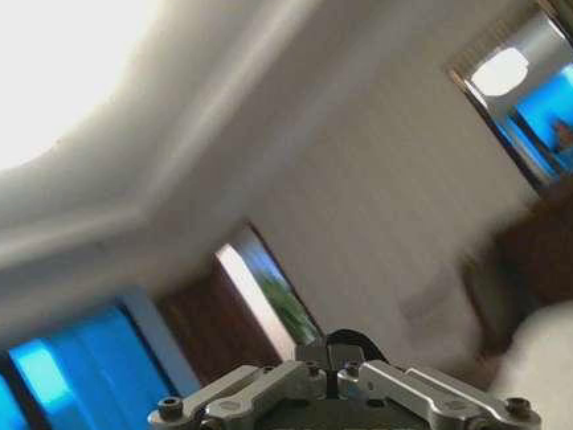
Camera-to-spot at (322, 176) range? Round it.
4.3 m

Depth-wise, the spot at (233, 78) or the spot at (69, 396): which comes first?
The spot at (233, 78)

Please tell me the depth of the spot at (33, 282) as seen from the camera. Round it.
4.2 m

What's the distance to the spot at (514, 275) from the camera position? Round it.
3.2 m

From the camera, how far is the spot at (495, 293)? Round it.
3.0 m

